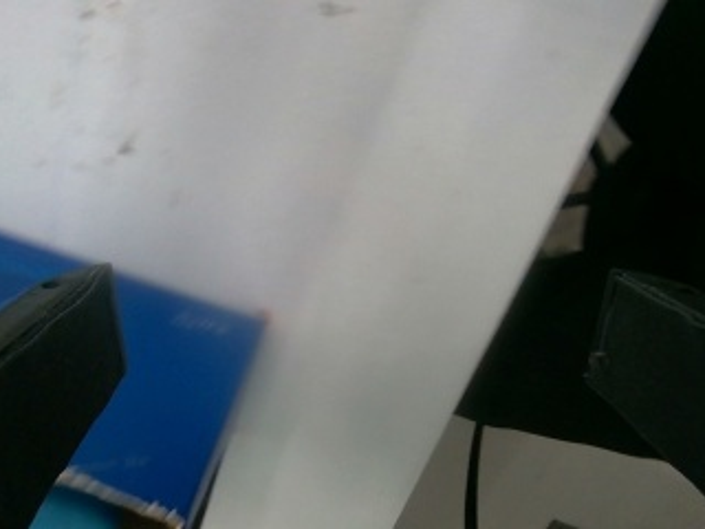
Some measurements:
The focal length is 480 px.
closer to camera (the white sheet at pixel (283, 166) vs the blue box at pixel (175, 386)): The blue box.
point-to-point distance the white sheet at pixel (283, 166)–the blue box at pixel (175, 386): 14 cm.
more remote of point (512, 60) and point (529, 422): Point (529, 422).
